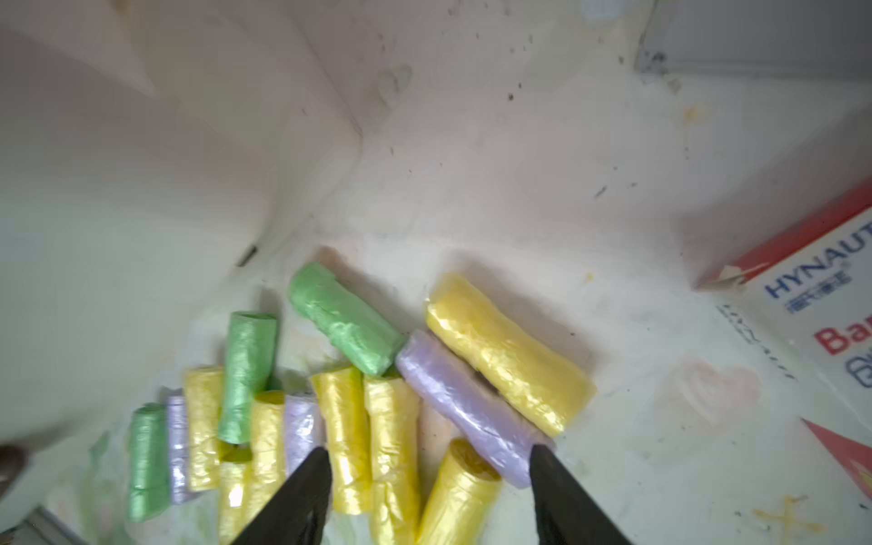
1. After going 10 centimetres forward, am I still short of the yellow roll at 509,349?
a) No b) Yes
a) No
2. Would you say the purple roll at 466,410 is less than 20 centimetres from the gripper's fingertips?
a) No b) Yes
b) Yes
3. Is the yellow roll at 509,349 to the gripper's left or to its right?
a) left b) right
b) right
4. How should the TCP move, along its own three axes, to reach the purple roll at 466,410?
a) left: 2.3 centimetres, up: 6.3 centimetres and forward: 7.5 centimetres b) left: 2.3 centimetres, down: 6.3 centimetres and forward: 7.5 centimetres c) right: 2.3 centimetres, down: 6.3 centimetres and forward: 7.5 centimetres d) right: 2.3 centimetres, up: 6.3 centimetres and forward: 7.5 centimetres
c) right: 2.3 centimetres, down: 6.3 centimetres and forward: 7.5 centimetres
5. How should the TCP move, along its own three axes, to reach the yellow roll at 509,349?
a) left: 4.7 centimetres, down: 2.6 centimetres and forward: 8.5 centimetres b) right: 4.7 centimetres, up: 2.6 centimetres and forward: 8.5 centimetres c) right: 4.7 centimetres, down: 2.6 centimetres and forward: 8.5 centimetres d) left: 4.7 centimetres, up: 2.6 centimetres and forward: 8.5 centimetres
c) right: 4.7 centimetres, down: 2.6 centimetres and forward: 8.5 centimetres
